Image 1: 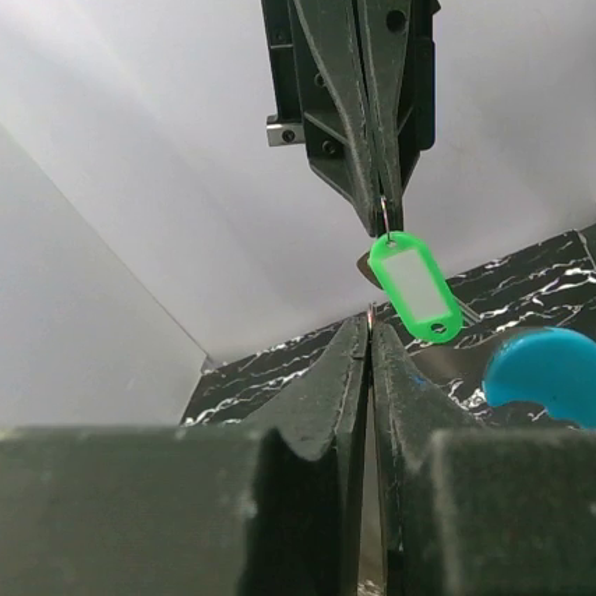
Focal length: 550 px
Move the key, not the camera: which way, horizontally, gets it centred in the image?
Left.

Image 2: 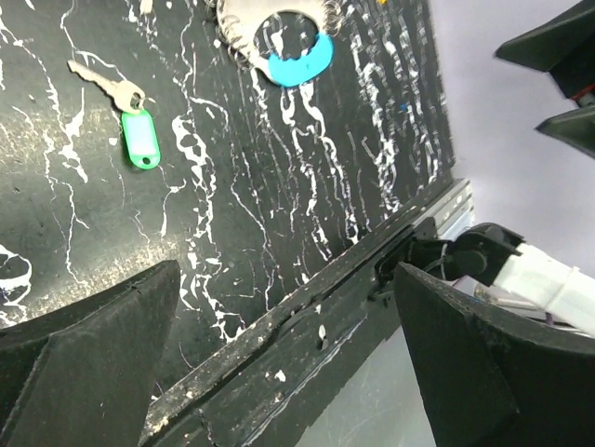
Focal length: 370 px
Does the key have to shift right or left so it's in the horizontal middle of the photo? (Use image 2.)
Right.

